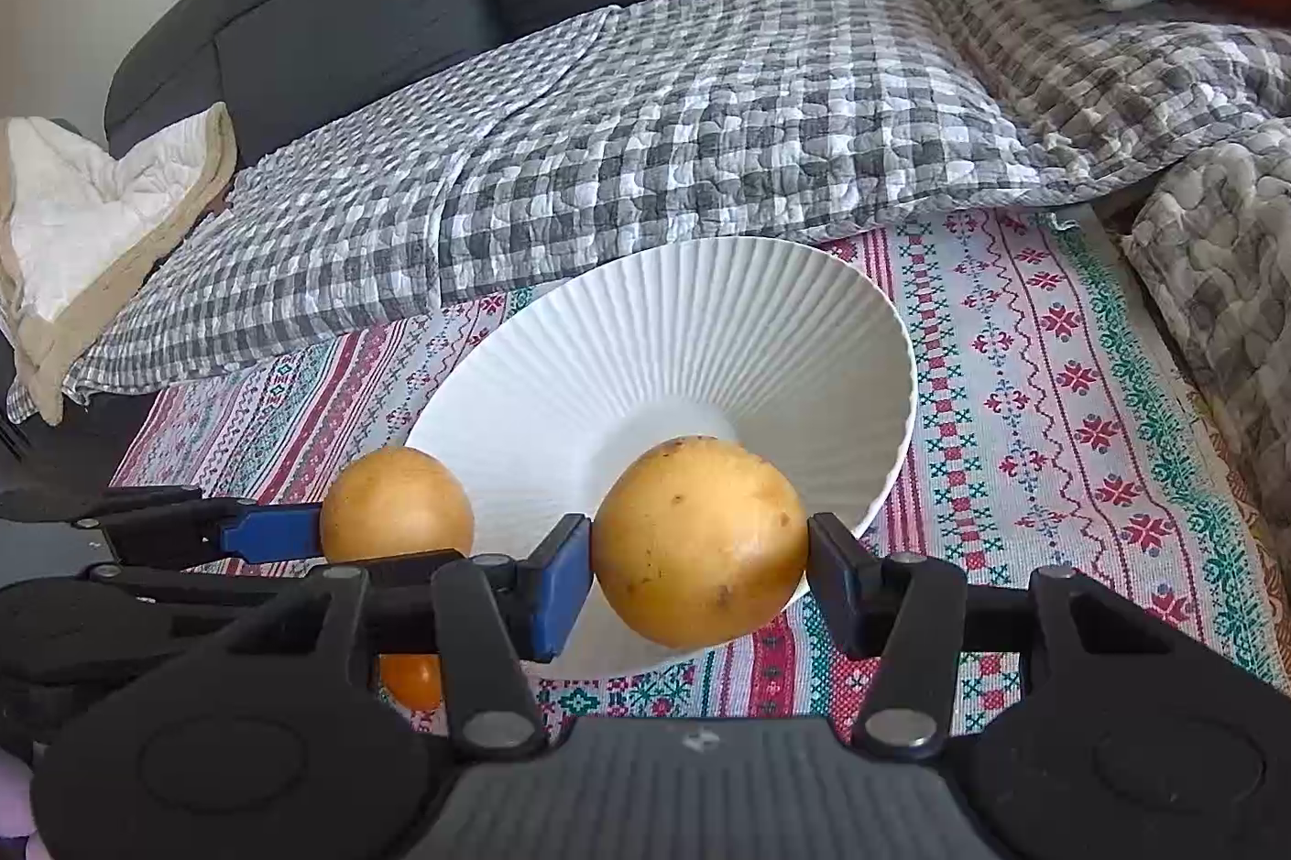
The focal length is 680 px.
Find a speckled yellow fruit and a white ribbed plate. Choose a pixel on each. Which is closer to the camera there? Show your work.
Speckled yellow fruit: at (701, 525), depth ~ 12.8 cm
White ribbed plate: at (761, 342), depth ~ 28.6 cm
Depths: 12.8 < 28.6
Closer: speckled yellow fruit
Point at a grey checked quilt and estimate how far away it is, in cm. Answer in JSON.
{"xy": [807, 103], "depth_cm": 36.7}
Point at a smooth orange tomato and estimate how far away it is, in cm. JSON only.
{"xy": [410, 678], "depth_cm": 21.8}
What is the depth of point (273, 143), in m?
0.95
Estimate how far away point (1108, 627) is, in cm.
7.1
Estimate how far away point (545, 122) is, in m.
0.47
